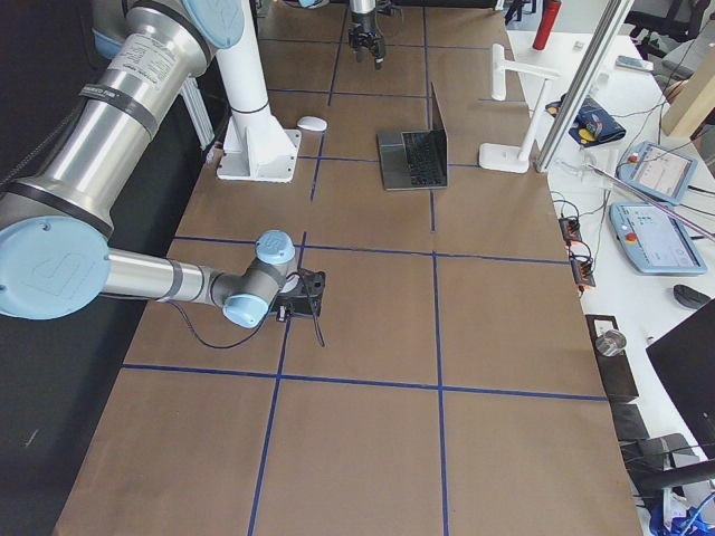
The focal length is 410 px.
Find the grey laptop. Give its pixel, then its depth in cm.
(410, 160), 146.6 cm
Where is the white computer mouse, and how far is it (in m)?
(307, 123), 1.567 m
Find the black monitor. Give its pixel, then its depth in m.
(682, 361), 0.912 m
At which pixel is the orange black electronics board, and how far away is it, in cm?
(582, 267), 128.6 cm
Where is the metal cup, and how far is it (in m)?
(612, 342), 1.089 m
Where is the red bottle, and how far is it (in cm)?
(549, 16), 201.1 cm
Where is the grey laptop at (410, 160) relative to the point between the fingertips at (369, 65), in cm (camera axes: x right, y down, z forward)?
15.0, 29.1, 9.7
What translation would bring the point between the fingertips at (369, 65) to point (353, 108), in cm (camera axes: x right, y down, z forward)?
-5.4, 3.8, 28.7
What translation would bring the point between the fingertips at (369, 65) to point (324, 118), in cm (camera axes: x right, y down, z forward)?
-16.6, 10.1, 22.1
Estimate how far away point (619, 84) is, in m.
1.95
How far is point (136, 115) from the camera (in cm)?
52.2
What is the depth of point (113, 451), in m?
0.93
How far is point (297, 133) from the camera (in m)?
1.54
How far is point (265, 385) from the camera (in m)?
1.01
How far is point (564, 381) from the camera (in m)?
1.01
